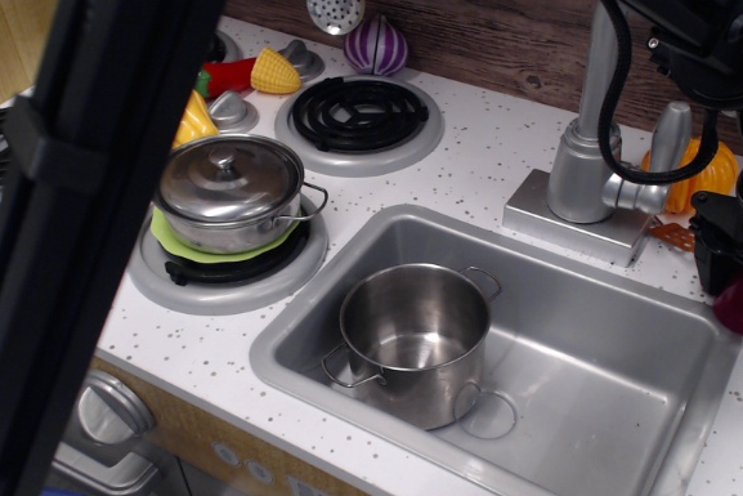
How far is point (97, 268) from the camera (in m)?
0.154
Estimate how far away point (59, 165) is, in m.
0.138
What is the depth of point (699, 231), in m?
0.462
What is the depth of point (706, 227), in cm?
46.1
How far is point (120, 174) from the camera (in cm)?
14.6
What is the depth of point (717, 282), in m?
0.486
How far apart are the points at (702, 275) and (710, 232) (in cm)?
3.4
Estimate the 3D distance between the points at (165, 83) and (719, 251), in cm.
38.9
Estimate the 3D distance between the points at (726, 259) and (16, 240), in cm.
42.3
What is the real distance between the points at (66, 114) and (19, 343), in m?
0.047
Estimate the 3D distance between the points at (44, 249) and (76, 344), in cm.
2.5
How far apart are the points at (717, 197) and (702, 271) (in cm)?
4.8
